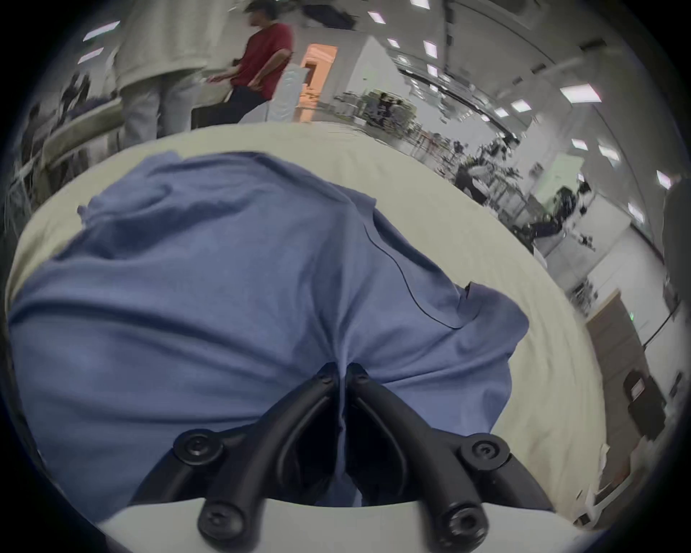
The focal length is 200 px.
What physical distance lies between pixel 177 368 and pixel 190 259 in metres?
0.075

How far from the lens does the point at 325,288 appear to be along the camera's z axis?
13.7 cm

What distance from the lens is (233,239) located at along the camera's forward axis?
14.2cm

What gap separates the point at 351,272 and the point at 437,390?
0.109 m

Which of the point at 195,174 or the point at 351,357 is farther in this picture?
the point at 195,174

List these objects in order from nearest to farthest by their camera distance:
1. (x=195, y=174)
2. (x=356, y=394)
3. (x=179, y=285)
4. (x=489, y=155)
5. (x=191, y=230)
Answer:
(x=356, y=394), (x=179, y=285), (x=191, y=230), (x=195, y=174), (x=489, y=155)

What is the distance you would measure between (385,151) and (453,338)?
67.1 centimetres

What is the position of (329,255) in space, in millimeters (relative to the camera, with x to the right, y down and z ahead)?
(-12, -17, 154)

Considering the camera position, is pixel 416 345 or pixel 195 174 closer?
pixel 416 345

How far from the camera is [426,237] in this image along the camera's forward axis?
0.264m

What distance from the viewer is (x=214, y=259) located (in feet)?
0.409

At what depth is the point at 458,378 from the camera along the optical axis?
0.135 m

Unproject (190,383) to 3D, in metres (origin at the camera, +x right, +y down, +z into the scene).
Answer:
(-0.082, 0.056, 0.078)

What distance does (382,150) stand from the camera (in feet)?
1.947

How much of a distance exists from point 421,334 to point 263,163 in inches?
10.13

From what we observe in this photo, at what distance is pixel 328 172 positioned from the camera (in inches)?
11.54

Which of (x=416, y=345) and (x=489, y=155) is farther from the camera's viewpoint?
(x=489, y=155)

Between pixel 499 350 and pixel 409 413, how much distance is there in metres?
0.152

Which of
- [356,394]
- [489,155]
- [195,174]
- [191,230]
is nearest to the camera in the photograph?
[356,394]

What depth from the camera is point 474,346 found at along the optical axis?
0.152 m

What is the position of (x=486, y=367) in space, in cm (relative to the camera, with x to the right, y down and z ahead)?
(12.5, 8.1, 14.4)

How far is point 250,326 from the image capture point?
10.7 centimetres

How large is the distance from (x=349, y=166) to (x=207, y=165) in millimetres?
249
